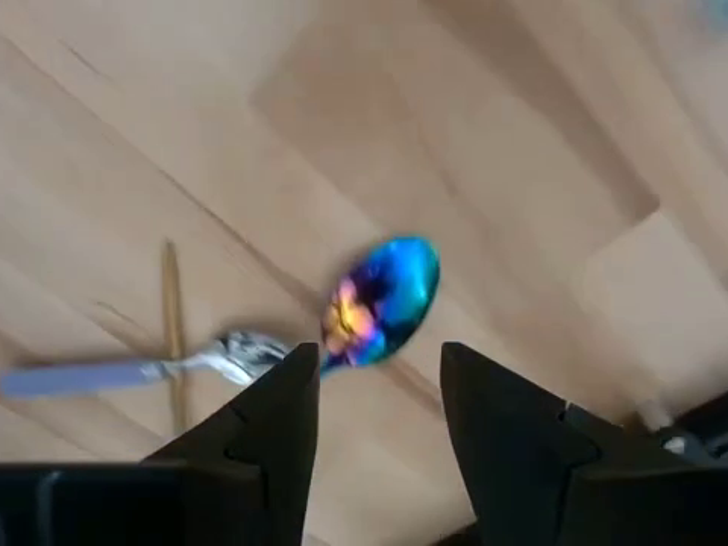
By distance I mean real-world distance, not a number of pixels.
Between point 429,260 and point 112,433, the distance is 213 mm.
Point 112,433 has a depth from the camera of 281 mm.
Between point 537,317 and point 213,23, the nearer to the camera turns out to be point 213,23.
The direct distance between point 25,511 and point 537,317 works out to 236 mm.
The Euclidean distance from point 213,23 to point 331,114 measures 54 mm.
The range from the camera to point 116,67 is 184 mm.
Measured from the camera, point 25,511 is 33 mm away.
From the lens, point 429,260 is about 219 mm away.
